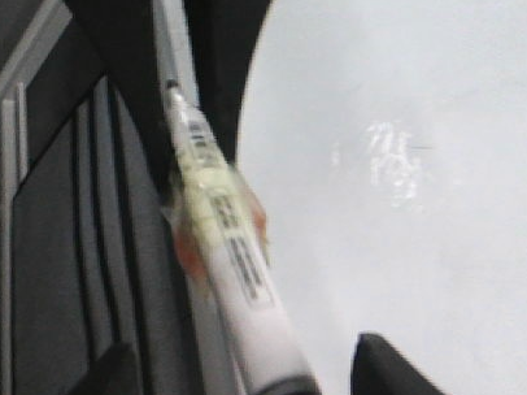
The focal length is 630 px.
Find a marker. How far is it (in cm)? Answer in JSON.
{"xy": [281, 387], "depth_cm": 11.0}
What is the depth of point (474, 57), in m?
0.39
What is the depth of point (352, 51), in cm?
42.7
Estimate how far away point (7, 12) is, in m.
0.88
